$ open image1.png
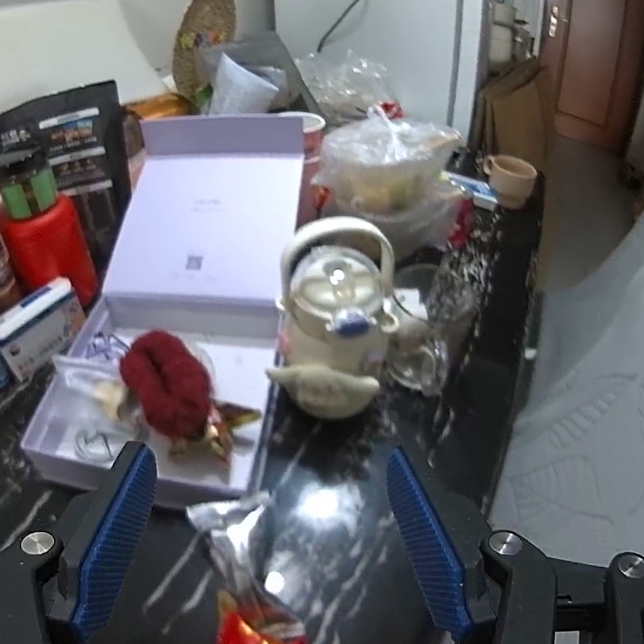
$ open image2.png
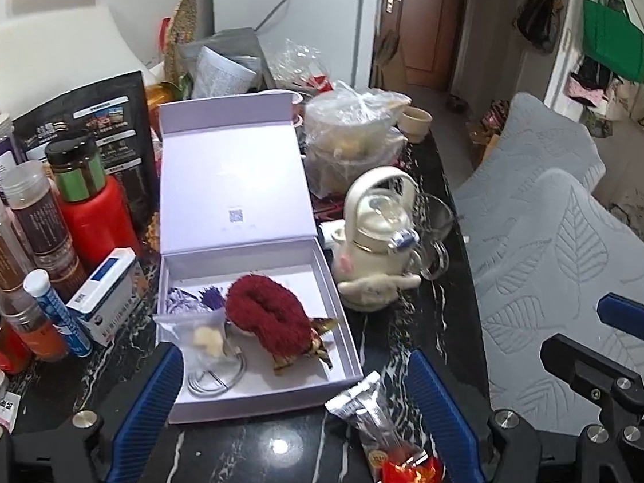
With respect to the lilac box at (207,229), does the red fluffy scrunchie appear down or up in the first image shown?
Down.

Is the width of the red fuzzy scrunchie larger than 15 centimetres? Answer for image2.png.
No.

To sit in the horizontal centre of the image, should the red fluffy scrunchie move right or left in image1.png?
Right.

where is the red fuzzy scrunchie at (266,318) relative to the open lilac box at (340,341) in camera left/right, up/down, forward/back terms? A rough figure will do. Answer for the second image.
8 centimetres left, 4 centimetres up, 7 centimetres back.

